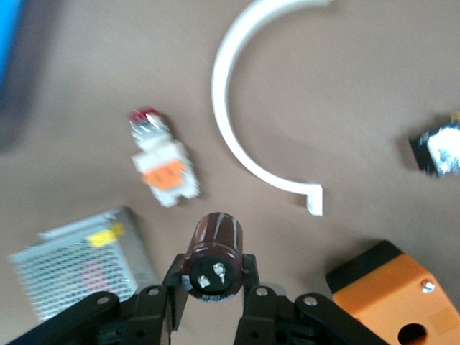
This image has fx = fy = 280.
Identify the one closer to the camera: the capacitor at 213,251 or the red cap at 145,114.
the capacitor
Can you estimate how long the capacitor at 213,251 is? A rough figure will do.
2 in
How wide is the capacitor at 213,251, so I know how far to open the claw? A rough figure will do.
1 in
